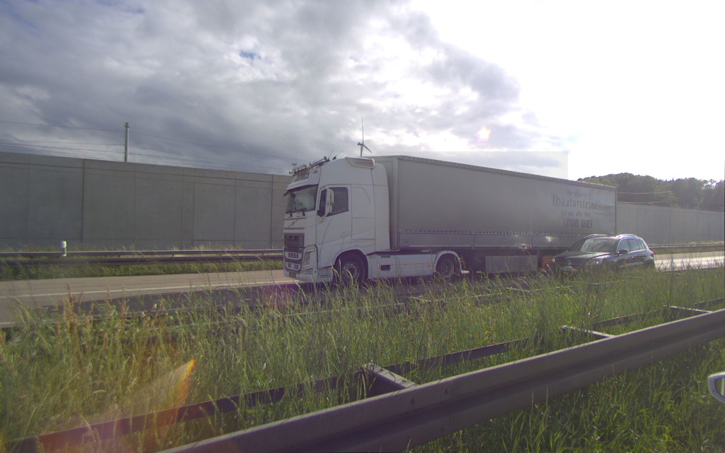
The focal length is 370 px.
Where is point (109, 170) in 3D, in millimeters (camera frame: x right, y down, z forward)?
(-13787, -3042, 20059)

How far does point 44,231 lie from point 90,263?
255 inches

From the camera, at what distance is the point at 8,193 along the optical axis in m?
18.0

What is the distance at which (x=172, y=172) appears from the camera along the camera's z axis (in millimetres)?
21651

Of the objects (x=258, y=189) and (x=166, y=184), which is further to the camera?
(x=258, y=189)

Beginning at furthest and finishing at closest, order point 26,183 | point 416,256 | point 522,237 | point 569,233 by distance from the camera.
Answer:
point 26,183
point 569,233
point 522,237
point 416,256

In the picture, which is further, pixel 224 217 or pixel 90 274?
pixel 224 217

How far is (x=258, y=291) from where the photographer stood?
9.86 m

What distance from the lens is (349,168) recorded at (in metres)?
12.0

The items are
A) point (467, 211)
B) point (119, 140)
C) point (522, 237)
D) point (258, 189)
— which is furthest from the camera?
point (119, 140)

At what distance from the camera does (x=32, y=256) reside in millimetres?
13914

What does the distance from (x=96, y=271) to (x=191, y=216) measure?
790 centimetres

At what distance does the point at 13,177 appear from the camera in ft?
59.3

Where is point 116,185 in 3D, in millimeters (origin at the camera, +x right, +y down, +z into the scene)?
(-13522, -2275, 20204)

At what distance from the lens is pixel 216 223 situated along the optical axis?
75.0 ft

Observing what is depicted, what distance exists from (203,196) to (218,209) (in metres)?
1.18

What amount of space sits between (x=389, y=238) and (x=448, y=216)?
2.59 metres

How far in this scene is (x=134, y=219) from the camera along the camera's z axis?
20.7 metres

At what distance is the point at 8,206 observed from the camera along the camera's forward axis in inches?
709

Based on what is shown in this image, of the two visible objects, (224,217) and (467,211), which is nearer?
(467,211)

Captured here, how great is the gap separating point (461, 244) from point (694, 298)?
870 centimetres

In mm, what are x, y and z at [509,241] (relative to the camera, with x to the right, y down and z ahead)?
(5681, 482, 14670)

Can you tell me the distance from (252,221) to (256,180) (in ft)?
8.37
